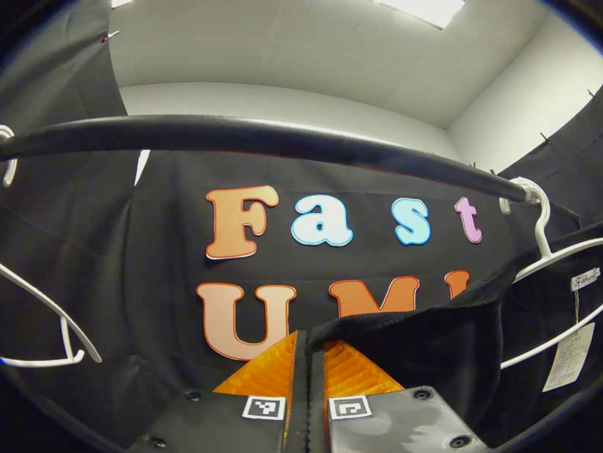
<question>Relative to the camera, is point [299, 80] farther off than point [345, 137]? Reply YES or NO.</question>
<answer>YES</answer>
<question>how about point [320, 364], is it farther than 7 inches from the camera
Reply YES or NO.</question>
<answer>NO</answer>
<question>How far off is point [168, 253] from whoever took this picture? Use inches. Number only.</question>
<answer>25.9</answer>
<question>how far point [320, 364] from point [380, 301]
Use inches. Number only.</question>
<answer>23.8</answer>
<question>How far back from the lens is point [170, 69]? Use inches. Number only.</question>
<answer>46.3</answer>
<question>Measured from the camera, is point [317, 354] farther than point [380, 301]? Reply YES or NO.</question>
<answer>NO</answer>
